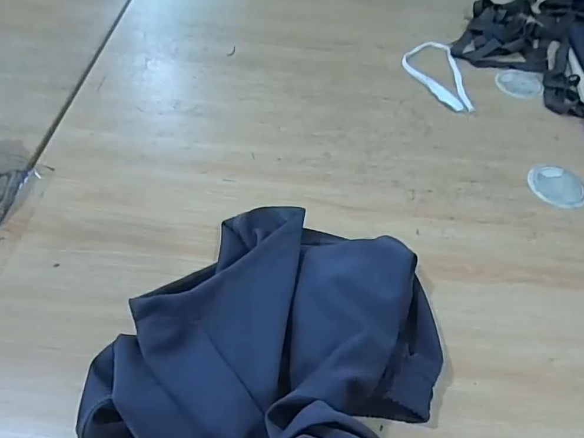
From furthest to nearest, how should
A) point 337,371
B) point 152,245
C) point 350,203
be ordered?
1. point 350,203
2. point 152,245
3. point 337,371

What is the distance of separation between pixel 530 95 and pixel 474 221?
0.27 meters

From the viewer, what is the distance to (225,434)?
0.28m

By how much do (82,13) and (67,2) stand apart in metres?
0.04

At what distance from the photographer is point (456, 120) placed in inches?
23.86

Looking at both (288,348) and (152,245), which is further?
(152,245)

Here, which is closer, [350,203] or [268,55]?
[350,203]

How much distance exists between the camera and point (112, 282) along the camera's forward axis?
433mm

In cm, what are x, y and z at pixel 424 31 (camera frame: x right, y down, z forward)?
(20.7, -29.4, 72.6)

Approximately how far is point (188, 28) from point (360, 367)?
0.58 m

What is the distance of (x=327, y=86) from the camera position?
63.3 cm

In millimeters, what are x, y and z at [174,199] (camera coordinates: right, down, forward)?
(-127, -21, 500)

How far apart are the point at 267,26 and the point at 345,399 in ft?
1.92

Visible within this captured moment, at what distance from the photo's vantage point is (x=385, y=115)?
1.986 ft

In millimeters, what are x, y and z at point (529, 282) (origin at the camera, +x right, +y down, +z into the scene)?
(236, 63, 460)

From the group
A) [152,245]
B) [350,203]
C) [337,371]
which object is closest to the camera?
[337,371]

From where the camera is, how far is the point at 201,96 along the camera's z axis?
611 mm

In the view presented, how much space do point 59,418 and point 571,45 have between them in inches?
32.43

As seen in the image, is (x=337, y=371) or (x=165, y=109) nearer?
(x=337, y=371)

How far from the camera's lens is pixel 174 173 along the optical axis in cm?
52.2

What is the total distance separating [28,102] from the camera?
563 mm

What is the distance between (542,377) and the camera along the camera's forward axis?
0.40m

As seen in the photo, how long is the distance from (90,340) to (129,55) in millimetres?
419
